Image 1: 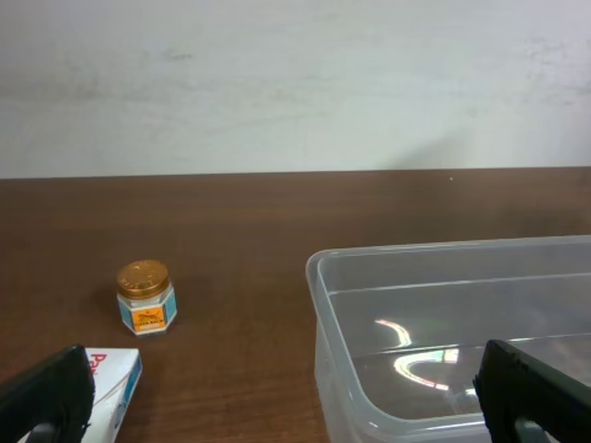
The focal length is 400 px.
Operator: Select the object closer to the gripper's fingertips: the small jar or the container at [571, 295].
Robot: The small jar.
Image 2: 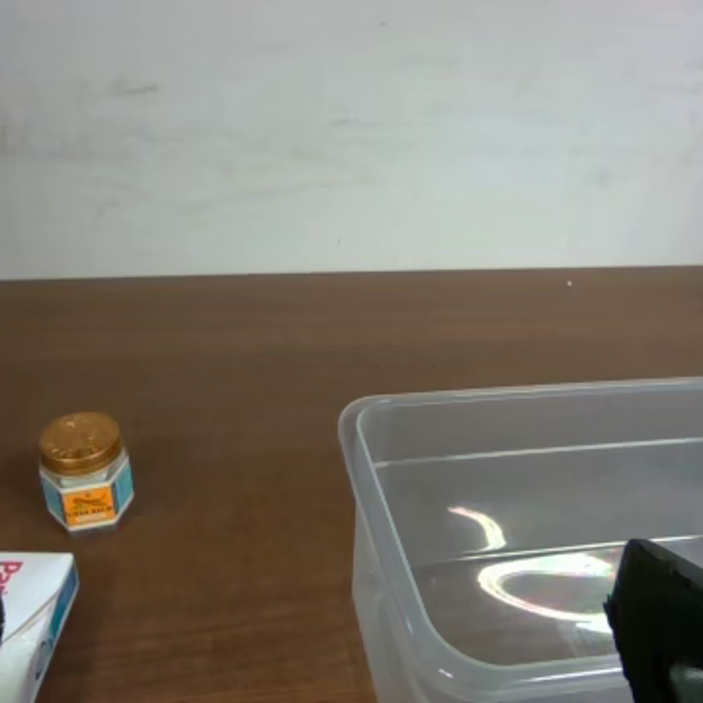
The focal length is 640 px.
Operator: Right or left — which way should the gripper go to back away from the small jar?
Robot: Right.
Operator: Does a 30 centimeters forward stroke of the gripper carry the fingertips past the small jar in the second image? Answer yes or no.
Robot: Yes.
